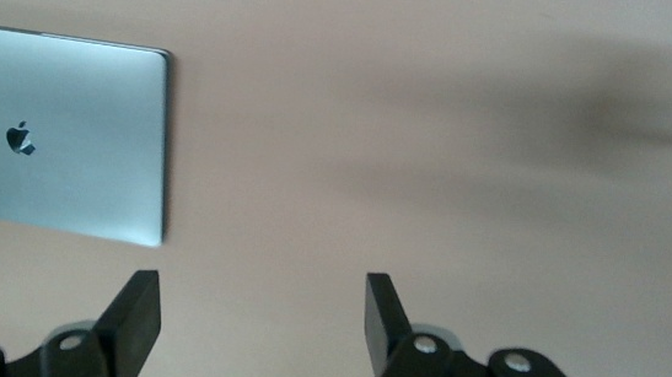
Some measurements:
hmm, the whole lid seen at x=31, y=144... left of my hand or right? left
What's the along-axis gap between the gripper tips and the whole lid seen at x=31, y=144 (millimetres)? 321 millimetres
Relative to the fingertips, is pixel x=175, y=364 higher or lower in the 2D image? lower
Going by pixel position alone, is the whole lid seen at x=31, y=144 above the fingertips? yes
